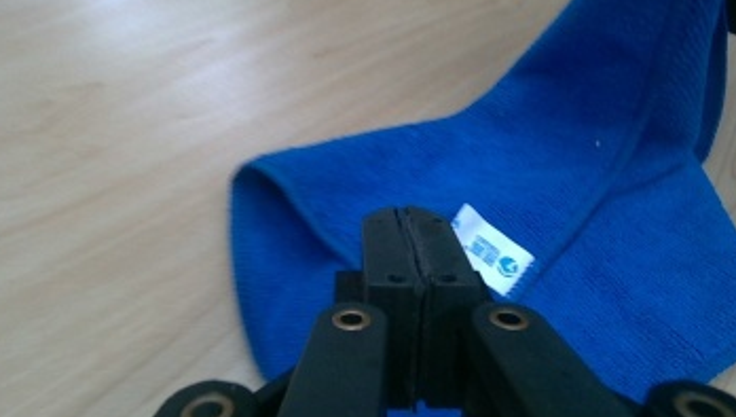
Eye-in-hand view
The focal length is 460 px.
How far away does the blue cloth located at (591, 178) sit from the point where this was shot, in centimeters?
22.8

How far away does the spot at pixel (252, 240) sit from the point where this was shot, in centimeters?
18.3

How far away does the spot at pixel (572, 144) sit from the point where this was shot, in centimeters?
24.1

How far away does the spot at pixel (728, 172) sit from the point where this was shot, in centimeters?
25.7

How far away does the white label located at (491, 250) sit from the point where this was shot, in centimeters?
19.4

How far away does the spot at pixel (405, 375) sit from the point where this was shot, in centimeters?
7.7

